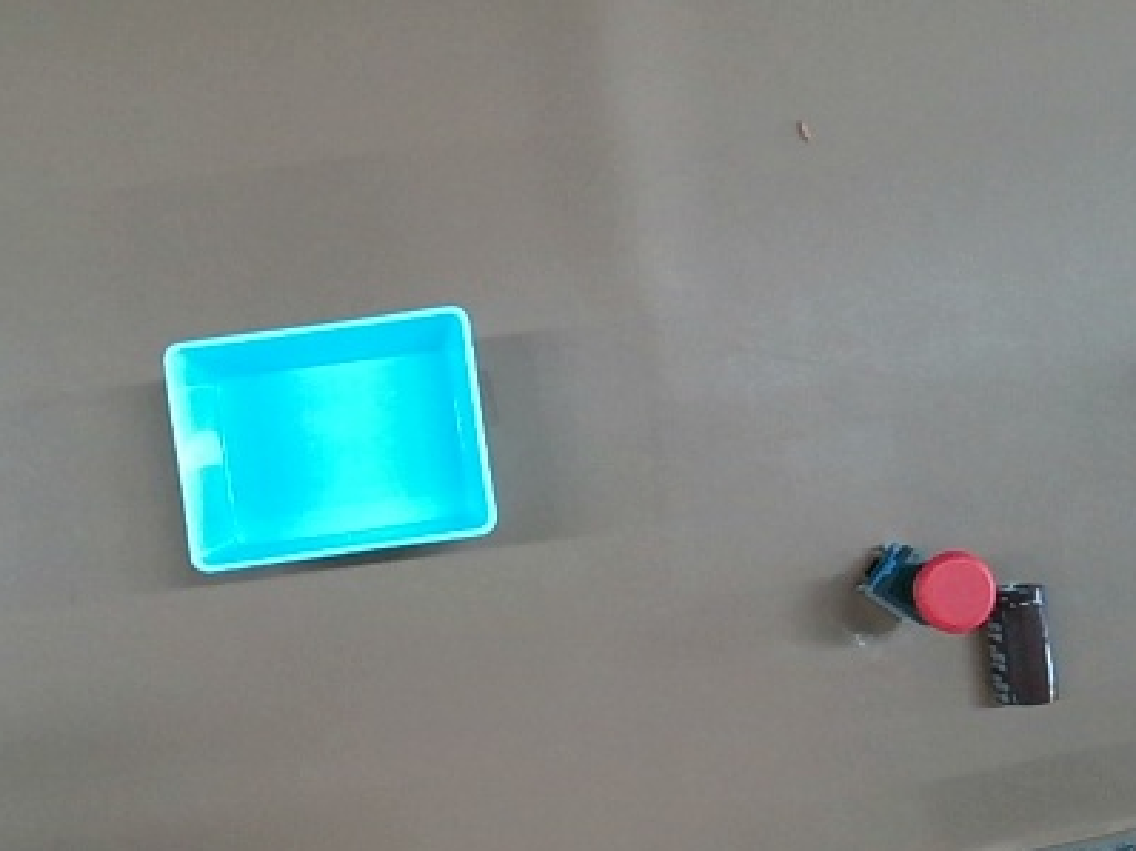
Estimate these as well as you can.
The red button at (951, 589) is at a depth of twenty inches.
